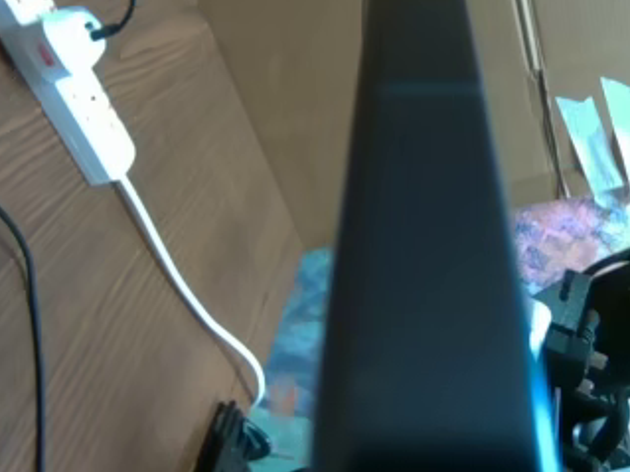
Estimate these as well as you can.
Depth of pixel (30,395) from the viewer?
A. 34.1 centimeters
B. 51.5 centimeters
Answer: B
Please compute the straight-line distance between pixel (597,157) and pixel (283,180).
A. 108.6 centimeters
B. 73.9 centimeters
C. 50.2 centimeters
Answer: C
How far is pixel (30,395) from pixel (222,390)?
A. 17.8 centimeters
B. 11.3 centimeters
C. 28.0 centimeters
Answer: C
